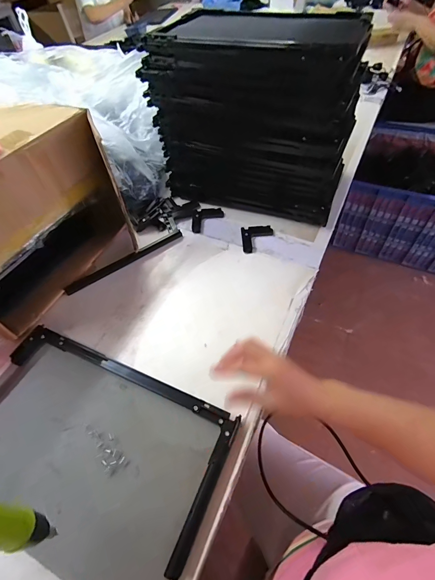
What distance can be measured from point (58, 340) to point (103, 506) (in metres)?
0.280

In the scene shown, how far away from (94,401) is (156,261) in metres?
0.311

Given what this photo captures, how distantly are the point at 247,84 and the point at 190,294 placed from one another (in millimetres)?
409

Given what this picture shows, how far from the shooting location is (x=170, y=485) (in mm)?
398

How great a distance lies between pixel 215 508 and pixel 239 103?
0.684 metres

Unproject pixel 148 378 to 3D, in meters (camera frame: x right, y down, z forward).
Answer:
(-0.113, 0.144, 0.482)

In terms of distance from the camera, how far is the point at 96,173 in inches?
23.54

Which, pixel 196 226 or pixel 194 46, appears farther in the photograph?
pixel 196 226

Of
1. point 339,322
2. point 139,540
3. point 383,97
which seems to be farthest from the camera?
point 339,322

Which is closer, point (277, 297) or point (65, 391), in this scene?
point (65, 391)

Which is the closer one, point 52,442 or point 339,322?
point 52,442

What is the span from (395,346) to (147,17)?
259.8cm

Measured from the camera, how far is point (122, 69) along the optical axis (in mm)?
711

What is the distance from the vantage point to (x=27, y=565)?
1.182ft

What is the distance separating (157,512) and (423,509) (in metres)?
0.365

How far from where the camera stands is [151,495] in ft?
1.285

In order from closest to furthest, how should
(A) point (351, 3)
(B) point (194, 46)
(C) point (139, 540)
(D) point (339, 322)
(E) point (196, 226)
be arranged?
(C) point (139, 540) → (B) point (194, 46) → (E) point (196, 226) → (D) point (339, 322) → (A) point (351, 3)

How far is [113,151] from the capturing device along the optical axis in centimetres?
68.4

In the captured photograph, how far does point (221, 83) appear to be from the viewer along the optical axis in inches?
22.69

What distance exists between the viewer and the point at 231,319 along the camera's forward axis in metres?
0.555

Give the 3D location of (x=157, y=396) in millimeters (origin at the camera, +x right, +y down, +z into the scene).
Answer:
(-95, 169, 468)

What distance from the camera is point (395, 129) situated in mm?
1674

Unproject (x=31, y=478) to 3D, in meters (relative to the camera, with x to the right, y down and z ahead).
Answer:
(-0.255, 0.258, 0.407)
